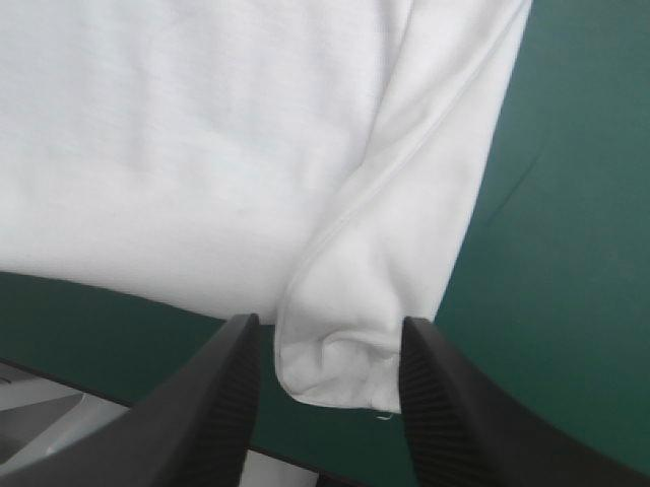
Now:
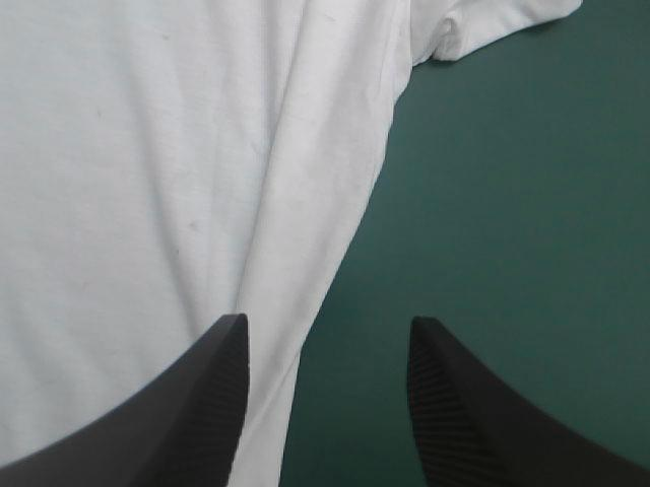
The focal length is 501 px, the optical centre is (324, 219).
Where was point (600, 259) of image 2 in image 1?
out of view
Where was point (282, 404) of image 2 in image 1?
[494, 77]
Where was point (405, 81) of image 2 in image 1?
out of view
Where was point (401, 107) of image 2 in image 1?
out of view
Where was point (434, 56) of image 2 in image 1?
out of view
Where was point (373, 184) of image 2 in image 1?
out of view
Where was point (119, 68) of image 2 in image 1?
out of view
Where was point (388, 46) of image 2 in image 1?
out of view
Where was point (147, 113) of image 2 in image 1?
out of view
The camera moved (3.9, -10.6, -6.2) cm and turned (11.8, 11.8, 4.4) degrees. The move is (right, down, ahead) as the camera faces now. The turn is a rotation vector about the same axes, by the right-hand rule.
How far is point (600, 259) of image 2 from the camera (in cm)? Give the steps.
Same point in image 1: out of view, so can't triangulate
Depth ≈ 27.6 cm
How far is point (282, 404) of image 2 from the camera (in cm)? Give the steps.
Same point in image 1: (494, 77)
Lens distortion: small
With the camera's turn undone = (494, 77) rotated by (-11.8, -11.8, -4.4) degrees = (374, 180)
Shift in y = 180 - 404 = -224 px
Pixels from centre = 180 - 219 = -39 px
Depth = (focal length * move down - pixels from centre * move ahead) / shift = (501 * (-10.6) - (-39) * (-6.2)) / (-224) = (-5310.6 - 241.8) / (-224) = -5552.4 / (-224) = 24.8 cm
